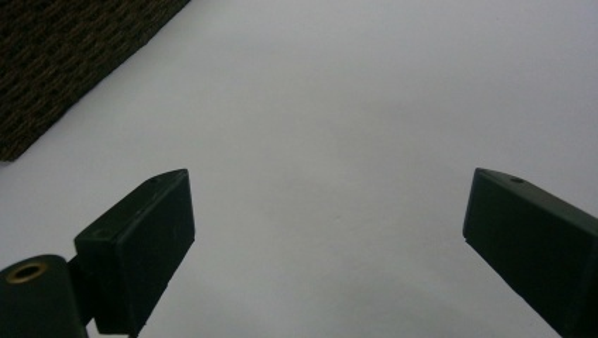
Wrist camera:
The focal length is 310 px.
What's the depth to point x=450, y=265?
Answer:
16.1 centimeters
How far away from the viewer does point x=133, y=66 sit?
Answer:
33.6 centimeters
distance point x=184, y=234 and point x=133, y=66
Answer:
32.1 centimeters
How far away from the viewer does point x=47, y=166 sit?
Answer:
28.5 centimeters
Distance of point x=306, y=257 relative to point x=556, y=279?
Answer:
13.1 centimeters
